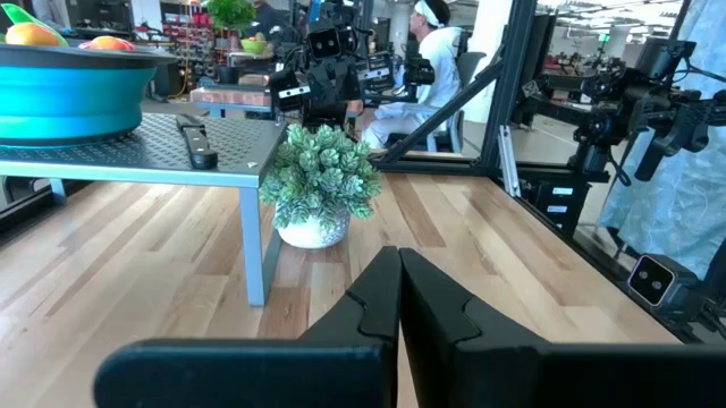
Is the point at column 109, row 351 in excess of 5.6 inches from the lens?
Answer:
yes
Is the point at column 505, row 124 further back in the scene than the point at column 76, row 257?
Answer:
yes
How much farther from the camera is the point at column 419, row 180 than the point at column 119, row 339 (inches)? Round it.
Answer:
15 inches
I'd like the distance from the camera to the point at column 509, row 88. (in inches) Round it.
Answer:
28 inches
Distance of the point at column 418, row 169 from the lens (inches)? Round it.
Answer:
29 inches
